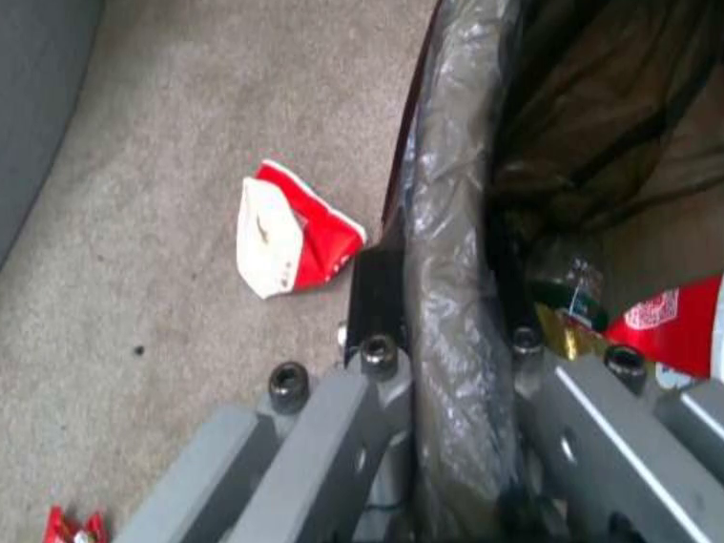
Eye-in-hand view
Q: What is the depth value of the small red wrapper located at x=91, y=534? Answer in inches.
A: 16.4
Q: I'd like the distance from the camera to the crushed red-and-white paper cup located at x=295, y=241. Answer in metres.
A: 0.496
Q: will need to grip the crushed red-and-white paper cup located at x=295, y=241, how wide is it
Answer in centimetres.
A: 12.9
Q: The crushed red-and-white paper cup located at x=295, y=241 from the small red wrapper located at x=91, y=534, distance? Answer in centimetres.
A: 27.1
